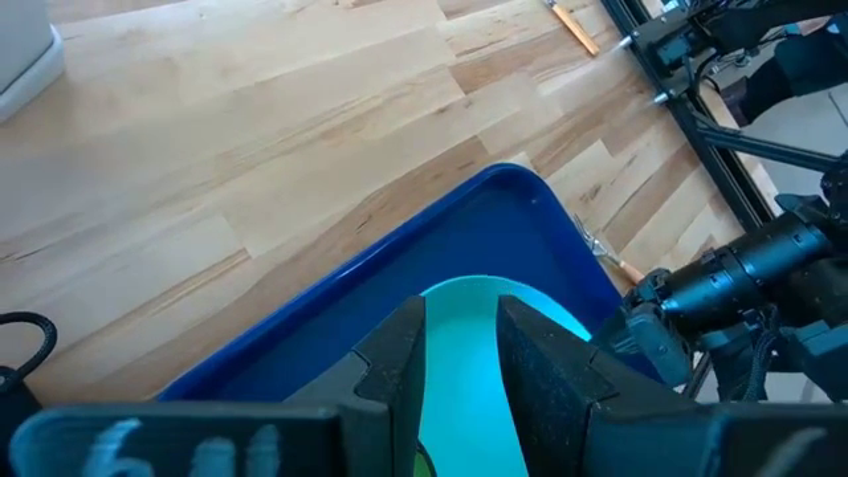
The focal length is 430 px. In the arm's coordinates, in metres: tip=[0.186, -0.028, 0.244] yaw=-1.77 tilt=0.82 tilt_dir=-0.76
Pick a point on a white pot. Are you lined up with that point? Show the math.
White pot: pixel (31, 40)
Where the gripper would land if it went straight down: (275, 361)
Error right in the picture ≈ -0.176 m
Error up in the picture ≈ 0.191 m
Picture right, in the arm's axes = (cos(yaw), sin(yaw)) = (cos(-1.77), sin(-1.77)) = (-0.198, -0.980)
Picture up, in the arm's axes = (-sin(yaw), cos(yaw)) = (0.980, -0.198)
Move = error right × picture right + error up × picture up = -0.176 × (-0.198, -0.980) + 0.191 × (0.980, -0.198) = (0.222, 0.135) m
New position = tip + move = (0.186, -0.028) + (0.222, 0.135) = (0.408, 0.107) m
Distance to move = √(0.222² + 0.135²) = 0.260 m
Lined up (within 0.02 m)? 0.260 ≥ 0.02, so no
